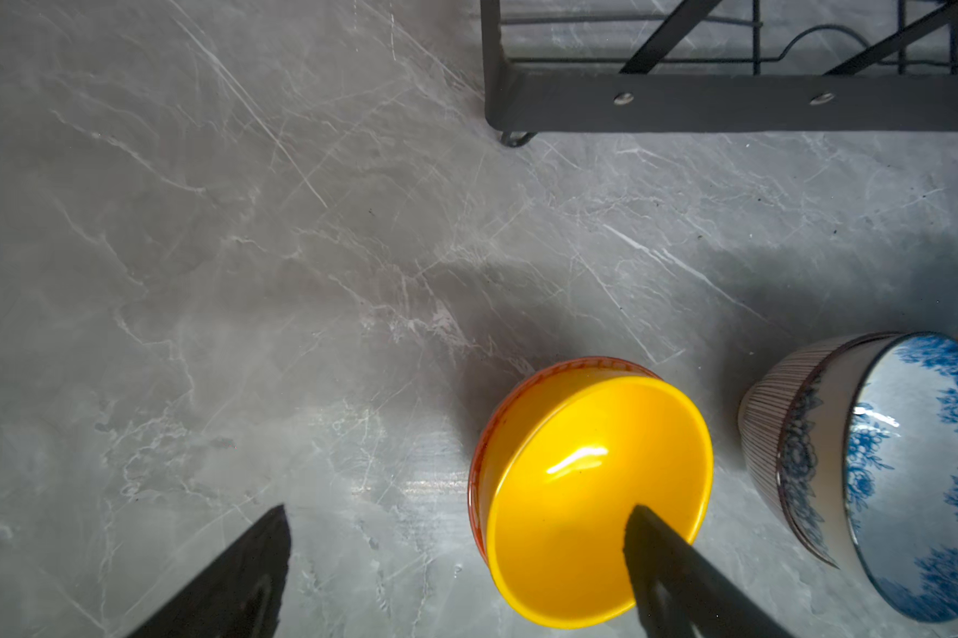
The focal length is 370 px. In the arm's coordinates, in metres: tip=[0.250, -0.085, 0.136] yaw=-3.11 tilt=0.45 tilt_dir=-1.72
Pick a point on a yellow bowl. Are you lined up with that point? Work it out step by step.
Yellow bowl: pixel (594, 440)
Spot straight below the gripper: (439, 405)
Error right in the picture ≈ 0.081 m
Error up in the picture ≈ -0.011 m
Picture right, in the arm's axes = (cos(yaw), sin(yaw)) = (cos(-3.11), sin(-3.11)) = (-1.000, -0.032)
Picture up, in the arm's axes = (-sin(yaw), cos(yaw)) = (0.032, -1.000)
Move = error right × picture right + error up × picture up = 0.081 × (-1.000, -0.032) + (-0.011) × (0.032, -1.000) = (-0.081, 0.008) m
Target = tip + move = (0.250, -0.085) + (-0.081, 0.008) = (0.169, -0.077) m
Distance to move = √((-0.081)² + 0.008²) = 0.081 m
Lined up (within 0.02 m)? 0.081 ≥ 0.02, so no
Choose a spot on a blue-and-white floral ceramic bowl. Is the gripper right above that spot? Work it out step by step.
Blue-and-white floral ceramic bowl: pixel (888, 456)
Spot straight below the gripper: (439, 405)
Error right in the picture ≈ 0.253 m
Error up in the picture ≈ -0.024 m
Picture right, in the arm's axes = (cos(yaw), sin(yaw)) = (cos(-3.11), sin(-3.11)) = (-1.000, -0.032)
Picture up, in the arm's axes = (-sin(yaw), cos(yaw)) = (0.032, -1.000)
Move = error right × picture right + error up × picture up = 0.253 × (-1.000, -0.032) + (-0.024) × (0.032, -1.000) = (-0.254, 0.016) m
Target = tip + move = (0.250, -0.085) + (-0.254, 0.016) = (-0.004, -0.069) m
Distance to move = √((-0.254)² + 0.016²) = 0.255 m
Lined up (within 0.02 m)? 0.255 ≥ 0.02, so no
